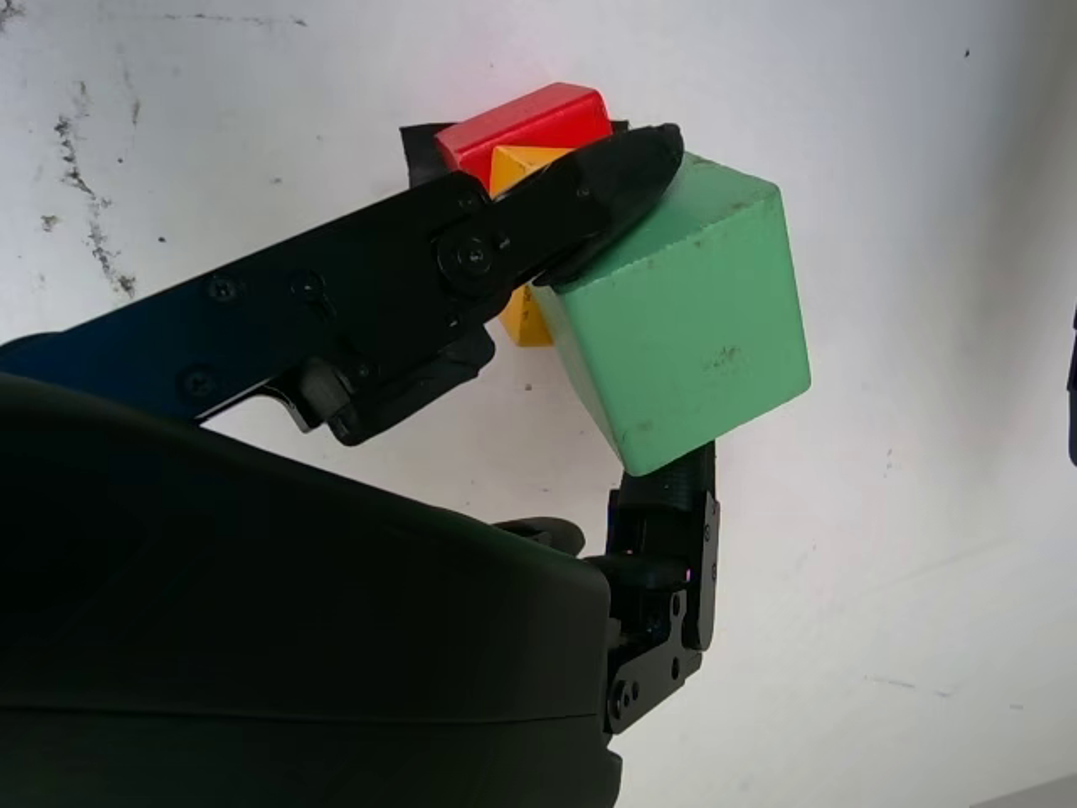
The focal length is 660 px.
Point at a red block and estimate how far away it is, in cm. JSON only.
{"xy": [562, 116], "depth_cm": 19.8}
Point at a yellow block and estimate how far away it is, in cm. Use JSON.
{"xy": [514, 160], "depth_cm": 17.3}
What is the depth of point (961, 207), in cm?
31.0
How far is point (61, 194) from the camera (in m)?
0.215
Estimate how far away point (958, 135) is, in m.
0.291
